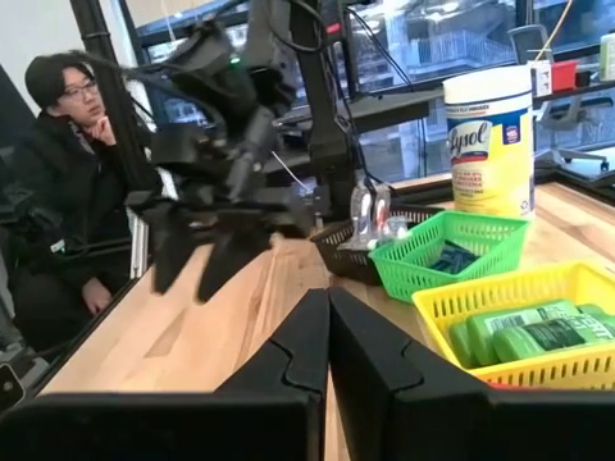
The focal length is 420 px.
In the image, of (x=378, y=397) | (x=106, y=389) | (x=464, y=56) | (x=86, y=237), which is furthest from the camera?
(x=464, y=56)

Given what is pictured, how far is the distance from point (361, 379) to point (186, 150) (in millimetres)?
297

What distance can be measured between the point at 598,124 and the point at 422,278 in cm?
373.1

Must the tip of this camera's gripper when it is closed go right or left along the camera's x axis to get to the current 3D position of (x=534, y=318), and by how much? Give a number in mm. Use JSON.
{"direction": "right", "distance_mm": 167}

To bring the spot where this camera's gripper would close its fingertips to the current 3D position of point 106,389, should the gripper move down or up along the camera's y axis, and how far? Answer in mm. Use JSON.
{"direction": "down", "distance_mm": 148}

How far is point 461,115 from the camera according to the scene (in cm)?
57.2

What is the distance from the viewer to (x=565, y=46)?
128.85 inches

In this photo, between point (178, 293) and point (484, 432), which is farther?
point (178, 293)

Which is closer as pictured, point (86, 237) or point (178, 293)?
point (178, 293)

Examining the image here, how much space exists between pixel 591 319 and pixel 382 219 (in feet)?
1.10

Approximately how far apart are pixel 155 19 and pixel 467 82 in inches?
136.38

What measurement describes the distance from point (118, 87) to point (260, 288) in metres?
0.45

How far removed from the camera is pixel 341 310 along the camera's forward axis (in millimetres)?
89

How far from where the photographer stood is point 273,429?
3.5 centimetres

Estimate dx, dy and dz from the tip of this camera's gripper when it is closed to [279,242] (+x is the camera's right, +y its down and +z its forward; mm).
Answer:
(-56, 3, 626)

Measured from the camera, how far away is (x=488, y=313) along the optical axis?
34.2cm

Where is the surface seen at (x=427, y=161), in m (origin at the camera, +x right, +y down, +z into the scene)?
(0.922, -0.530, 3.254)

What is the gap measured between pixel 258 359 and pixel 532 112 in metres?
0.61

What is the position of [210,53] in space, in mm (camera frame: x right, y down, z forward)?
(-84, -153, 355)

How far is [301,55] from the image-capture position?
2.085ft

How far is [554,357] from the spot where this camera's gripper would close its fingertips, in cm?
23.1

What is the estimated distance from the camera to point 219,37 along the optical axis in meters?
0.36

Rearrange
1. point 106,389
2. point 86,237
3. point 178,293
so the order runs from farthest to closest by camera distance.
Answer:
point 86,237 → point 178,293 → point 106,389

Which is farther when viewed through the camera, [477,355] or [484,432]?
[477,355]

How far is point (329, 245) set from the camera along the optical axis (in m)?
0.55

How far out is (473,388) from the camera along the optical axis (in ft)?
0.18

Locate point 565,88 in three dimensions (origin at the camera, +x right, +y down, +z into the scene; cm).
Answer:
(144.6, -79.5, 237.2)
